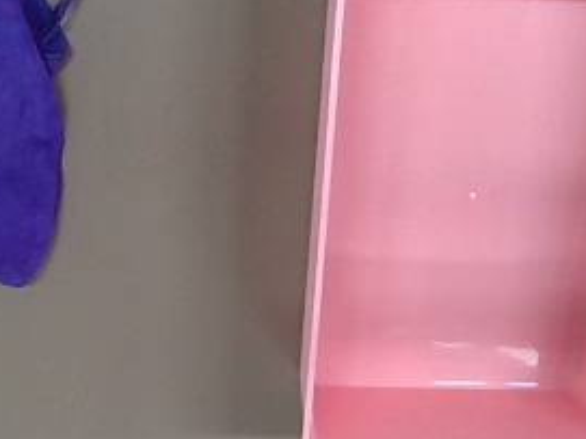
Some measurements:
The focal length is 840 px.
How far is the surface at (59, 150) from me, looking through this camera?
A) 151.3 centimeters
B) 92.3 centimeters
C) 56.3 centimeters
C

How far is the surface at (310, 437) from me, looking through this camera?
A) 78.4 centimeters
B) 37.7 centimeters
C) 54.4 centimeters
C

How far is the surface at (541, 202) from me, looking through this camera?
A) 113.9 centimeters
B) 61.2 centimeters
B

How far is the surface at (414, 109) from me, looking through this camera?
A) 108.9 centimeters
B) 58.5 centimeters
B

How far is the surface at (260, 223) from me, looking through this camera?
A) 59.9 centimeters
B) 33.5 centimeters
A

How far is the surface at (565, 44) from me, looking through this camera?
A) 58.4 centimeters
B) 14.0 centimeters
C) 22.6 centimeters
D) 36.3 centimeters
A

Quick one: depth of the surface at (379, 236)?
A) 60.8 centimeters
B) 214.6 centimeters
C) 114.2 centimeters
A

